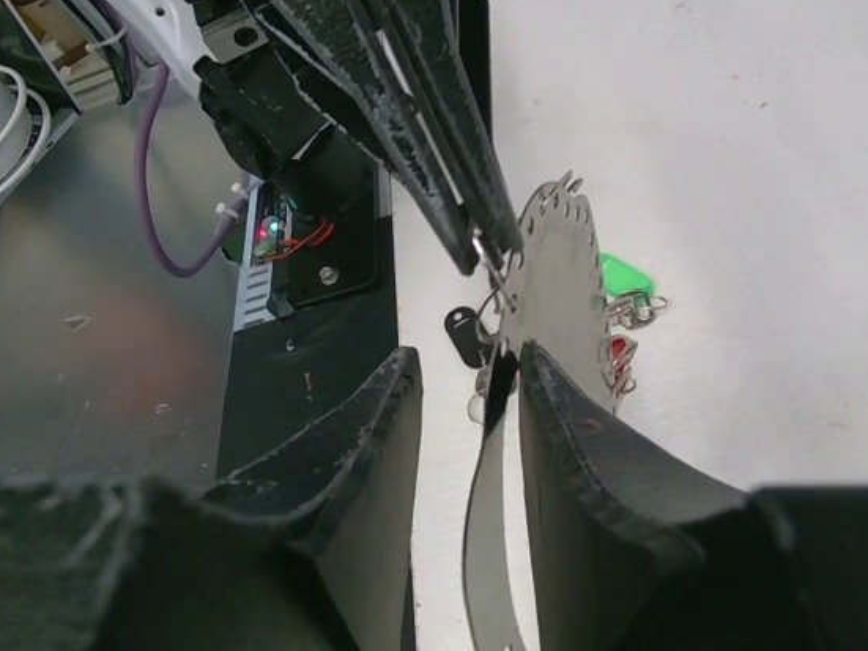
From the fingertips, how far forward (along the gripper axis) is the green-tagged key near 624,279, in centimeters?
18.2 centimeters.
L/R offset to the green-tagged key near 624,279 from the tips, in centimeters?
9.2 centimeters right.
